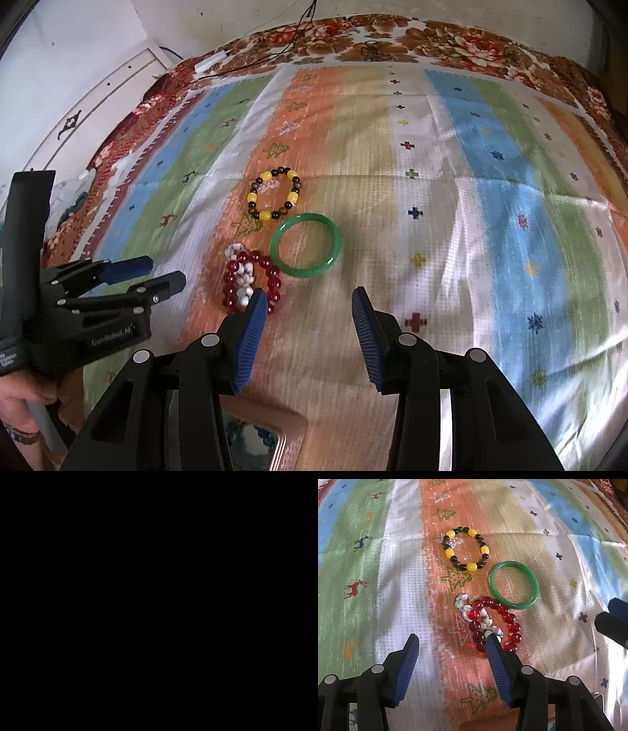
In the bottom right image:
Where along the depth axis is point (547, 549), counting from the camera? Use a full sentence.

Judging by eye, point (547, 549) is 269 mm from the camera.

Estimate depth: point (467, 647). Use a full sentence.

The camera sees point (467, 647) at a depth of 186 mm.

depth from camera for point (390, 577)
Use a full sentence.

Seen from the camera, point (390, 577) lies at a depth of 199 mm.

